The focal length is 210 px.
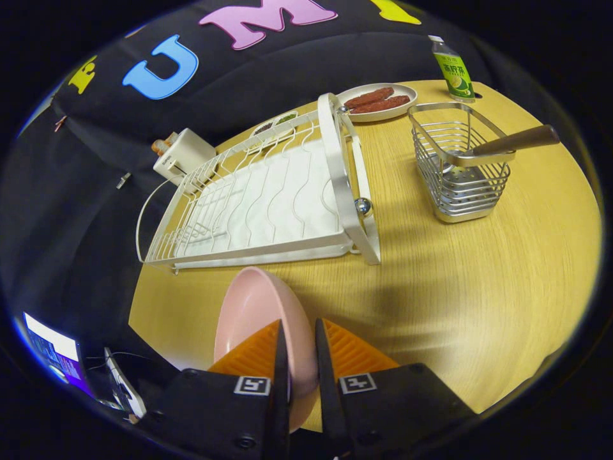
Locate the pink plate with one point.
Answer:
(257, 313)

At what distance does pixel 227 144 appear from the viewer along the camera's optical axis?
2.143 ft

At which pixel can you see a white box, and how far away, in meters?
(184, 156), 0.445 meters

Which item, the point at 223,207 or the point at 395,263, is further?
the point at 223,207

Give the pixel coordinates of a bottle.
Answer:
(454, 69)

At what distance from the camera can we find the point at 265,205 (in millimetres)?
329

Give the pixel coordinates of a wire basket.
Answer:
[458,169]

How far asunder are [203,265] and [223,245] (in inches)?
2.45

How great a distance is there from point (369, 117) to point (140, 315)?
2.519 feet

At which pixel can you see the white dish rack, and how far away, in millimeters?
(270, 204), 327 millimeters

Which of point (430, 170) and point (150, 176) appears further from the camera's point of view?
point (150, 176)

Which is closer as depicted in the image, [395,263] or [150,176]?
[395,263]

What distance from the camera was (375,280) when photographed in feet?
0.656

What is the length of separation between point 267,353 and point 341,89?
0.746 m

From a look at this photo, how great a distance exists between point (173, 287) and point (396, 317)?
1.361 ft

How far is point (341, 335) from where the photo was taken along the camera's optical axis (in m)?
0.111

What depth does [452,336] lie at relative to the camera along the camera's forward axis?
0.422ft

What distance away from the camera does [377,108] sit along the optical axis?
325 mm

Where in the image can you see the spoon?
(510,143)

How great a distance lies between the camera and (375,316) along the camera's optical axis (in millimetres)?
179

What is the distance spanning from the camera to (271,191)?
345 mm

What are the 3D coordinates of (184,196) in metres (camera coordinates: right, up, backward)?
(-0.388, 0.127, -0.578)

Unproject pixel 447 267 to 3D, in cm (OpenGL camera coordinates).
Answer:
(13.9, -4.0, -16.8)
